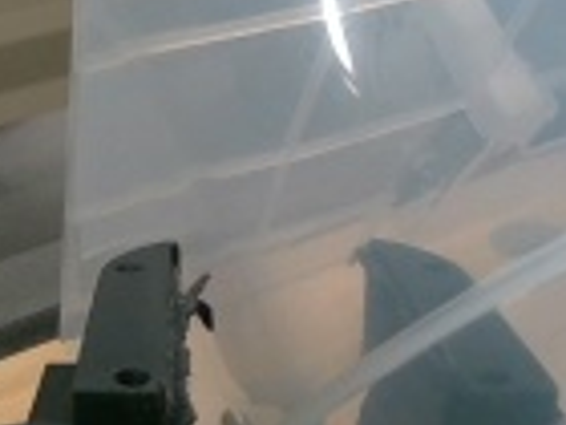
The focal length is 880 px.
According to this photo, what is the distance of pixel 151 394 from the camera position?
0.248 feet

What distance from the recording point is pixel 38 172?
1897mm

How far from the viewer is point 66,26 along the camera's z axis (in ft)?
4.528

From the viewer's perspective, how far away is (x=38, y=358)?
0.463 metres

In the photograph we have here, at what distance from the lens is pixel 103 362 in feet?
0.263

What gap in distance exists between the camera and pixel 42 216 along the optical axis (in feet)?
5.708
